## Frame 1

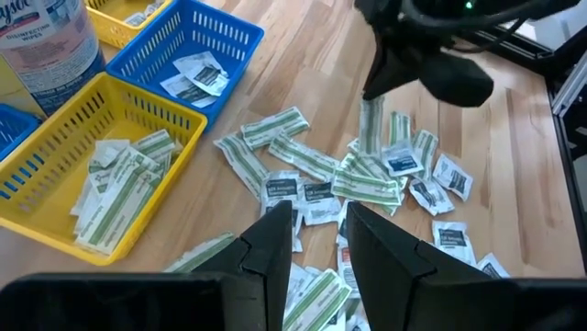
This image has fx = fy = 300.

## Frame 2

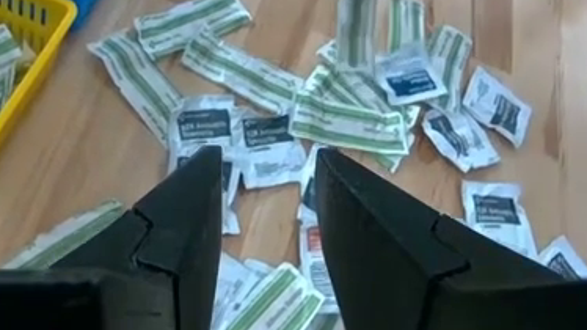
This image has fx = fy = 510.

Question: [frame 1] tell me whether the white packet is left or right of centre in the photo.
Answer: right

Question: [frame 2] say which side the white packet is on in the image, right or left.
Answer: right

